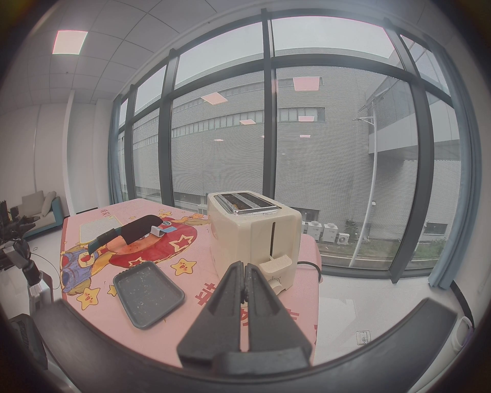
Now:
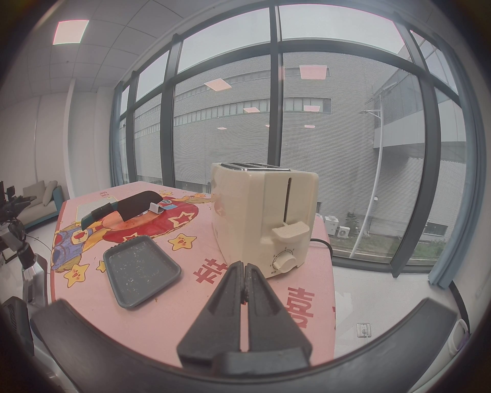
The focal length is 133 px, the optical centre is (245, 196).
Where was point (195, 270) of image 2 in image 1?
[196, 294]
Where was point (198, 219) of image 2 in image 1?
[197, 242]
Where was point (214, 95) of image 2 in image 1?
[211, 108]
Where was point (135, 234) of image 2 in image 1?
[139, 259]
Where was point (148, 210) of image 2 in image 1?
[150, 233]
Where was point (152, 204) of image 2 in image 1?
[153, 227]
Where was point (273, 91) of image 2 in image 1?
[267, 103]
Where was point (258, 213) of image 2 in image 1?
[245, 255]
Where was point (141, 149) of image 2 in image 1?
[140, 160]
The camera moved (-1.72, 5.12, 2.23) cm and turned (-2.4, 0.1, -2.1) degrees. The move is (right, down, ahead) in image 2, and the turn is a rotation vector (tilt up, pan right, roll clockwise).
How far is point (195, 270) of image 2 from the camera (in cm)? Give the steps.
Match in image 1: (196, 294)
Lens distortion: too large to triangulate
Estimated depth ≈ 19.4 cm
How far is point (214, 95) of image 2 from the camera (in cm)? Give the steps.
Match in image 1: (211, 108)
Lens distortion: too large to triangulate
Estimated depth ≈ 122.5 cm
